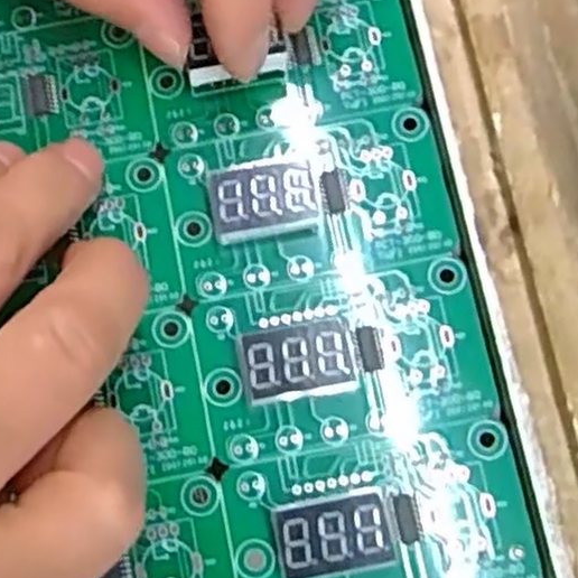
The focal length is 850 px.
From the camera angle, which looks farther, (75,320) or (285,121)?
(285,121)

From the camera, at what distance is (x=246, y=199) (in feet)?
0.608

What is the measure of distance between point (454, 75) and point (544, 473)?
0.089 m

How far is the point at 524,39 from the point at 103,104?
0.317 feet

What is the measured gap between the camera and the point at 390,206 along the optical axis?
7.63 inches

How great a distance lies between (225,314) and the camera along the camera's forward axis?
18.7 centimetres

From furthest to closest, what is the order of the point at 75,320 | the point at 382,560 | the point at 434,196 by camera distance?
the point at 434,196 → the point at 382,560 → the point at 75,320

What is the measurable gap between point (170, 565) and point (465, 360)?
0.077 meters

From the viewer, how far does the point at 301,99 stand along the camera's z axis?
0.199 meters

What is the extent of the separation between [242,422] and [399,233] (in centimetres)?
5.5

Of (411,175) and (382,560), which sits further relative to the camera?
(411,175)

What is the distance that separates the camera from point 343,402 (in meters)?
0.184

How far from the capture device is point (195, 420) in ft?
0.598

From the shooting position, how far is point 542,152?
187 mm

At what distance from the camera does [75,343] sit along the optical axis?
0.134 meters

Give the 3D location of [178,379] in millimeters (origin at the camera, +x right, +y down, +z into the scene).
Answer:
(-24, 20, 184)

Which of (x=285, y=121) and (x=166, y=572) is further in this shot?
(x=285, y=121)

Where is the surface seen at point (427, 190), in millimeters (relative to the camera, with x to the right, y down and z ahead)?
(31, -22, 195)

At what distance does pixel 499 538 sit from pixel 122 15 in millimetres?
135

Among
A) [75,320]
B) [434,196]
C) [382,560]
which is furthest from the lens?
[434,196]

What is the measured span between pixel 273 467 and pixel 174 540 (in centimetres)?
2.6

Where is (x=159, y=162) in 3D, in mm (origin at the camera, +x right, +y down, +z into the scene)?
(-30, -29, 195)

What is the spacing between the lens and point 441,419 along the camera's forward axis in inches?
7.23
